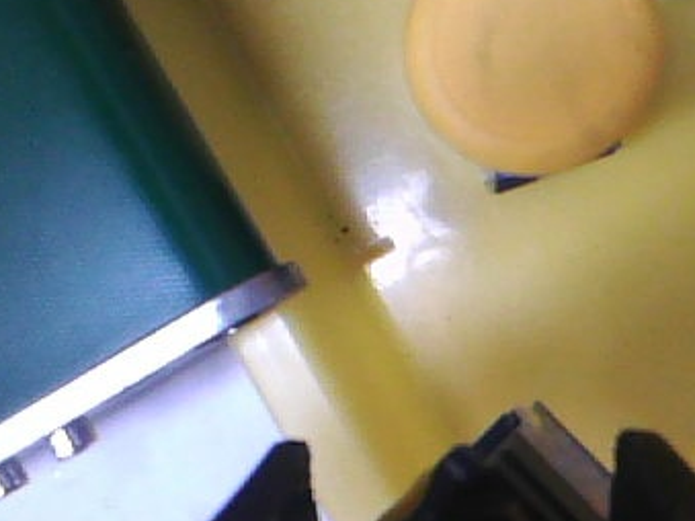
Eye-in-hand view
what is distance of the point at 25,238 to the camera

~6.5 inches.

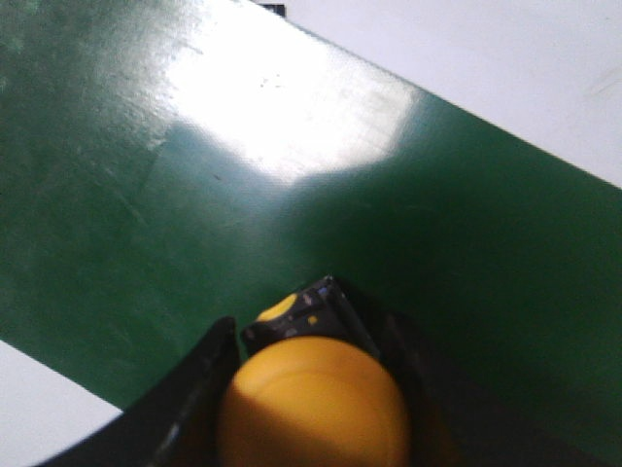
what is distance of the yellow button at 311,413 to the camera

~3.4 inches.

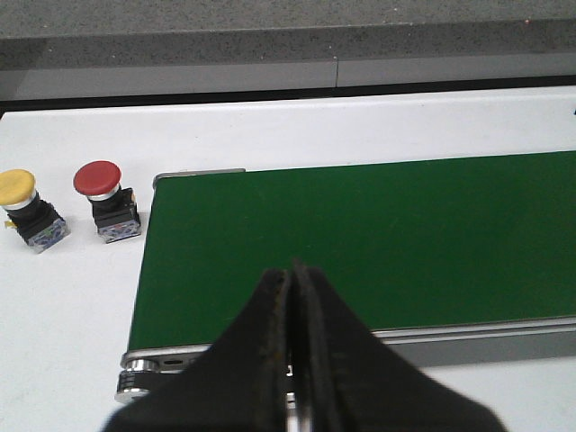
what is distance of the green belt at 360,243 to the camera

~13.0 inches.

